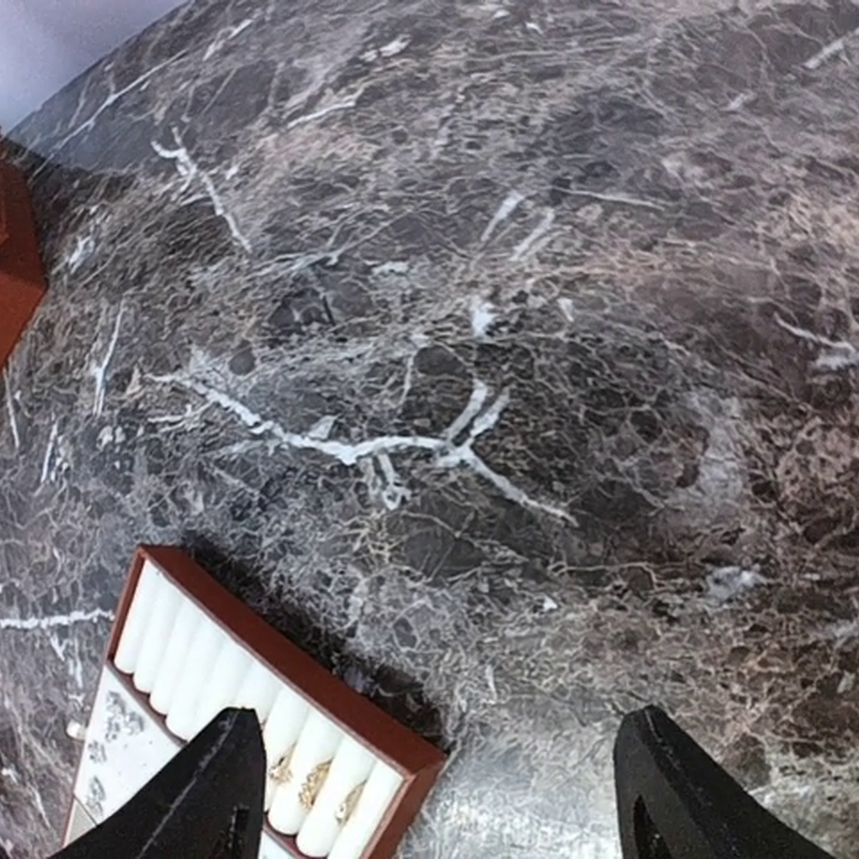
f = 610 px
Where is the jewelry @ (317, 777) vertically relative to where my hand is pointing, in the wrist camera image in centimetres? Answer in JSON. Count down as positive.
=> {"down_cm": 9.5}
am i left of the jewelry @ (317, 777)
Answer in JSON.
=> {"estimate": false}
